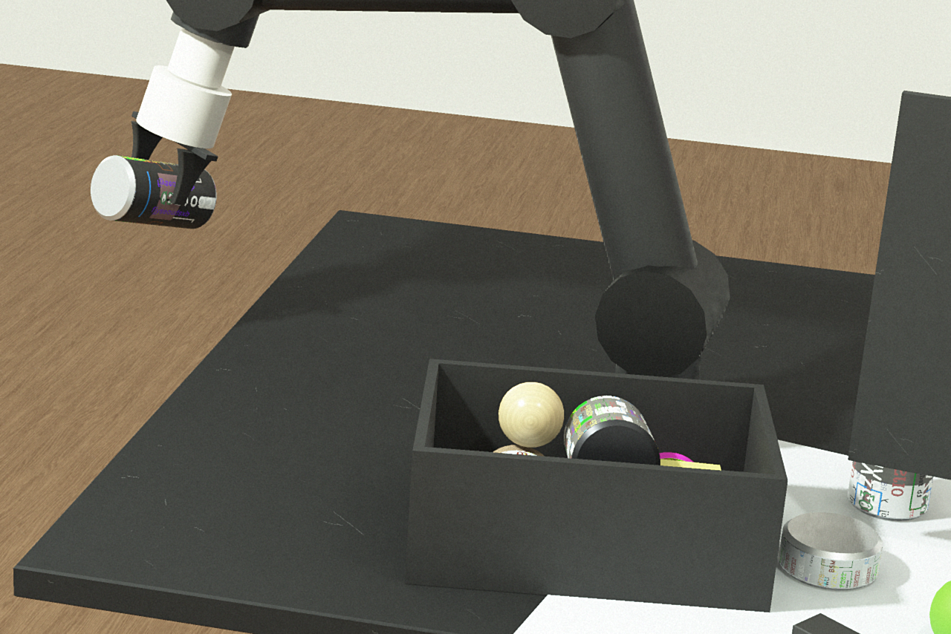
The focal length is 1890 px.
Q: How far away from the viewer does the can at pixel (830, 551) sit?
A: 1.58 m
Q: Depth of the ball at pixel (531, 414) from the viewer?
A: 1.61 m
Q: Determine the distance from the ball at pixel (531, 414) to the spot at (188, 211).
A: 0.53 m
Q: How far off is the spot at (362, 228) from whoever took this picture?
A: 2.43 m
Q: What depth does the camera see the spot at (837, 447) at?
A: 1.88 m
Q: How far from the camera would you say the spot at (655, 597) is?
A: 1.55 m
